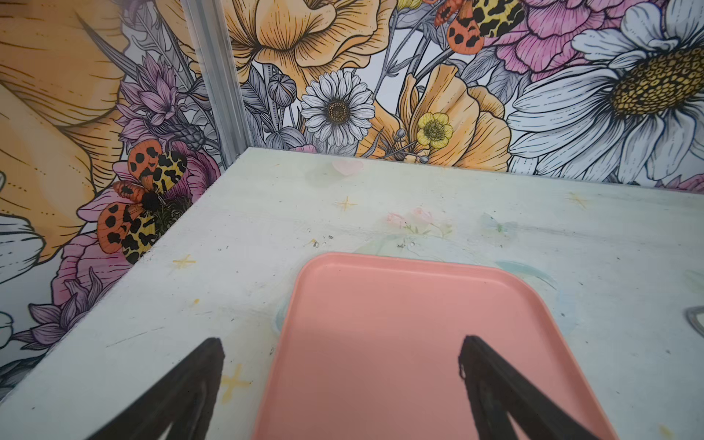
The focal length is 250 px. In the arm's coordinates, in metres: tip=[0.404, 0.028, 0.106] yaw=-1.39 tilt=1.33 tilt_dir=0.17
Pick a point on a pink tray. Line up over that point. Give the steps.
Pink tray: at (382, 316)
Spot straight below the gripper: (342, 424)
Offset right in the picture ≈ 0.036 m
Offset up in the picture ≈ 0.073 m
Picture right, in the arm's axes = (cos(yaw), sin(yaw)) = (cos(-1.39), sin(-1.39)) = (0.180, -0.984)
Picture up, in the arm's axes = (-sin(yaw), cos(yaw)) = (0.984, 0.180)
Move = offset right * picture right + offset up * picture up = 0.036 * (0.180, -0.984) + 0.073 * (0.984, 0.180) = (0.078, -0.022) m
Target = tip + move = (0.404, 0.028) + (0.078, -0.022) = (0.482, 0.006) m
Distance to move = sqrt(0.078^2 + (-0.022)^2) = 0.081 m
Lined up to begin with (within 0.02 m)? 0.081 >= 0.02, so no
